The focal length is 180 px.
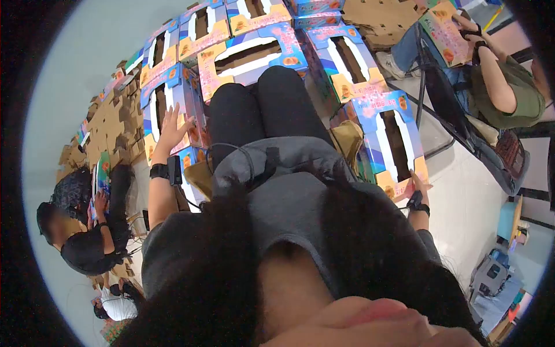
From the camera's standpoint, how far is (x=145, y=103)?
1.751 feet

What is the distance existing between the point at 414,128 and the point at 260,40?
2.199ft

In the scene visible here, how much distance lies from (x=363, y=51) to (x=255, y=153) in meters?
0.656

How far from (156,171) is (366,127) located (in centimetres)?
62.8

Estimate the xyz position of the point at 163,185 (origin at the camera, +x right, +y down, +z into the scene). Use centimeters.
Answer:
(-29.4, 3.2, 32.9)

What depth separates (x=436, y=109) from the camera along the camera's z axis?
58.5 centimetres

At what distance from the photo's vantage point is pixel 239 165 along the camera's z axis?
417 mm

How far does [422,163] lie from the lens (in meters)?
0.552

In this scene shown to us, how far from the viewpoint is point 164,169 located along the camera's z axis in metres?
0.347

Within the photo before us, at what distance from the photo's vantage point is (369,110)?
536 millimetres

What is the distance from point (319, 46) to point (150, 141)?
81.5 cm

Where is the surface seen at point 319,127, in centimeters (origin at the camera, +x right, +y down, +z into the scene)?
(7.6, -12.3, 47.8)

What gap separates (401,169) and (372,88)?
346 millimetres

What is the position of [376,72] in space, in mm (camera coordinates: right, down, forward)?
(366, -425, 612)

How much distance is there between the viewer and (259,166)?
433 mm

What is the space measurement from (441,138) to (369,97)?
91.2 centimetres

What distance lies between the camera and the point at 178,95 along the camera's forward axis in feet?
1.828

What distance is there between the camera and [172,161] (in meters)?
0.345
